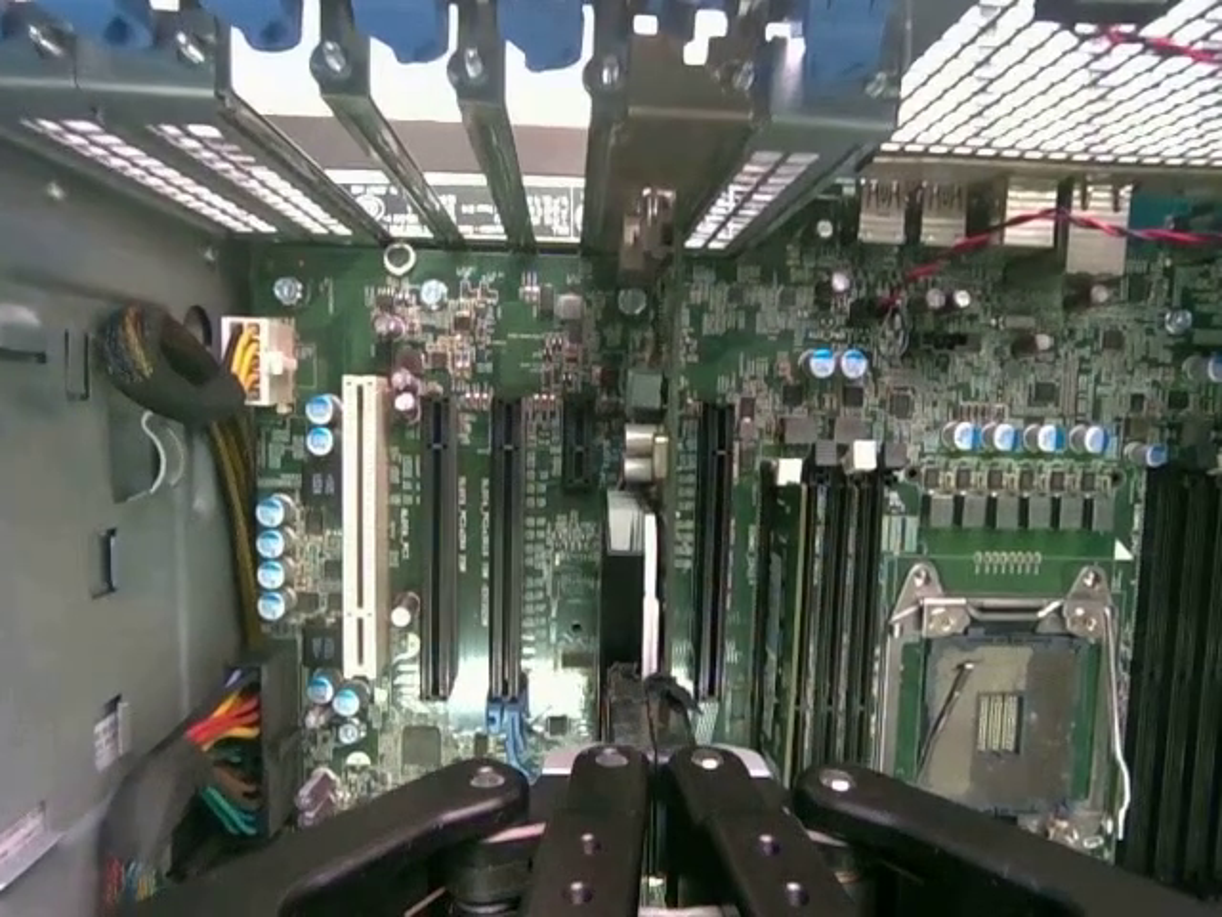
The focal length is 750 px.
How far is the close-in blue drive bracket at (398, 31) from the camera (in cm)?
10.5
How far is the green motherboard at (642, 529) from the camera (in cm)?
23.3
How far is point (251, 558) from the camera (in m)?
0.221
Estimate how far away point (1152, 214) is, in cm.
22.1
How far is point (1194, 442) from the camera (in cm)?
23.2
